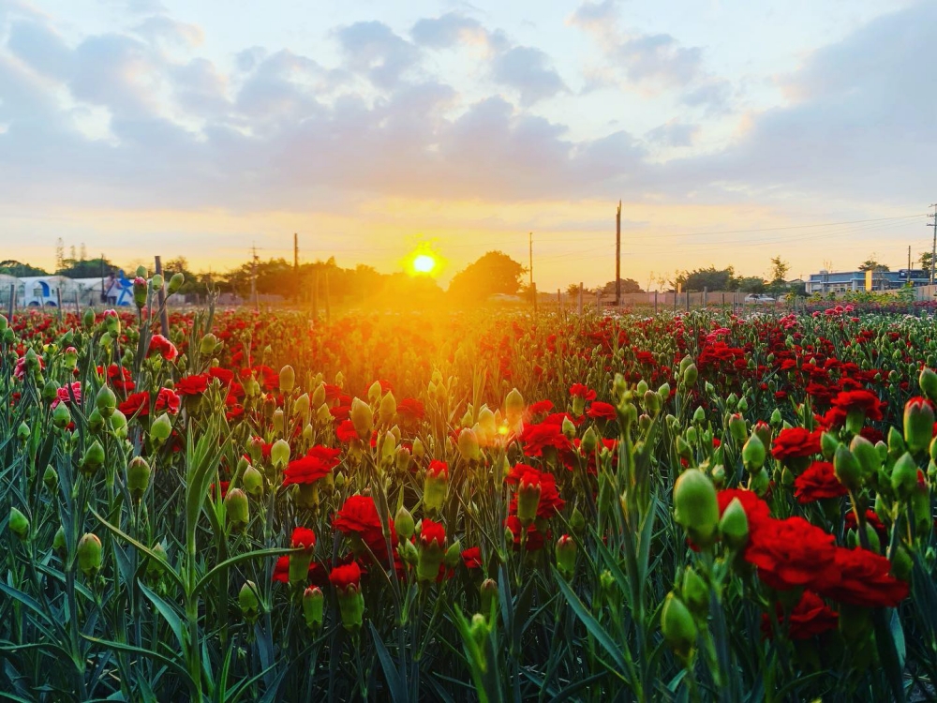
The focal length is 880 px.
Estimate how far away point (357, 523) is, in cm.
82.0
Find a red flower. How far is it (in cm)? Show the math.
Position in the image: (789, 552)
Endpoints: (745, 554), (835, 550)
Apparent span = √((835 - 745)² + (554 - 550)²) = 90 px
Physical span ≈ 5.9 cm
Depth = focal length · physical span / apparent span = 880 · 5.9 / 90 = 57.7 cm
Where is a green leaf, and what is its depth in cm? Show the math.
Position in the image: (592, 624)
Endpoints: (554, 572), (627, 669)
Apparent span = √((627 - 554)² + (669 - 572)²) = 121 px
Physical span ≈ 9.2 cm
Depth = focal length · physical span / apparent span = 880 · 9.2 / 121 = 66.9 cm
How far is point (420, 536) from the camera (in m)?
0.791
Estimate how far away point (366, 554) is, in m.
0.857
